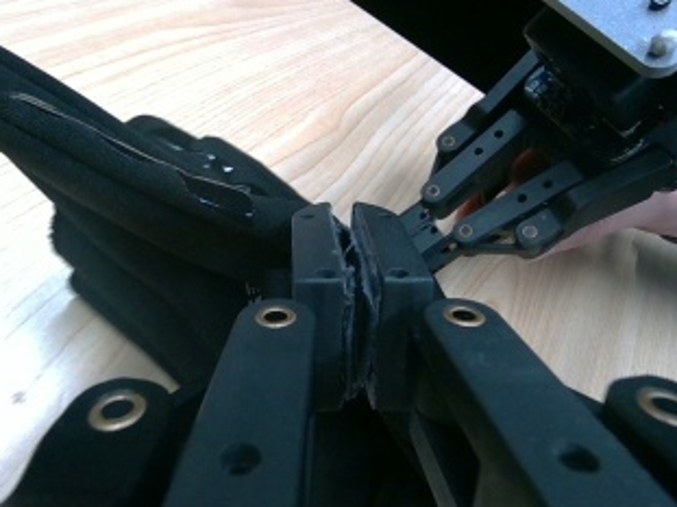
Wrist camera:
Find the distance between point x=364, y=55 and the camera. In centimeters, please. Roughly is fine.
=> Approx. 35 centimeters
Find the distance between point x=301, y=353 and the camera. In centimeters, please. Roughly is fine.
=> Approx. 7 centimeters
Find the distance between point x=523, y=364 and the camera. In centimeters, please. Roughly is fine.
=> Approx. 7 centimeters
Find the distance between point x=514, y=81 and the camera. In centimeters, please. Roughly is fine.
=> Approx. 19 centimeters
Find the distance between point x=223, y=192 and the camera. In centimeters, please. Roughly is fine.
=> Approx. 12 centimeters
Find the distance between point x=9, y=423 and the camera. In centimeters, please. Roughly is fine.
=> Approx. 13 centimeters
